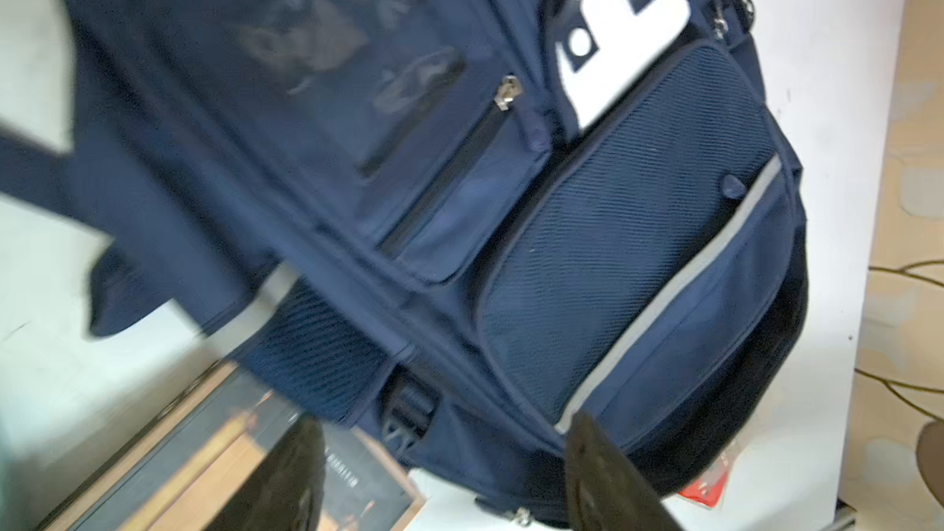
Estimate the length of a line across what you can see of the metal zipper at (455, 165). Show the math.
True span ≈ 10.7 cm
Opposite edges: (389, 255), (519, 80)
Span in the image = √((519 − 389)² + (255 − 80)²) = 218 px
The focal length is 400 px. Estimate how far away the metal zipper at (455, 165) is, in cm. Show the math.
Depth = focal length × true span ÷ span in the image = 400 × 10.7 ÷ 218 = 19.6 cm
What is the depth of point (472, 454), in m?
0.225
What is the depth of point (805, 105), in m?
0.423
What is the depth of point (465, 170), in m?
0.198
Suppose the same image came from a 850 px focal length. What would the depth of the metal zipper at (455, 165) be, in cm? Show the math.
Depth = focal length × true span ÷ span in the image = 850 × 10.7 ÷ 218 = 41.7 cm
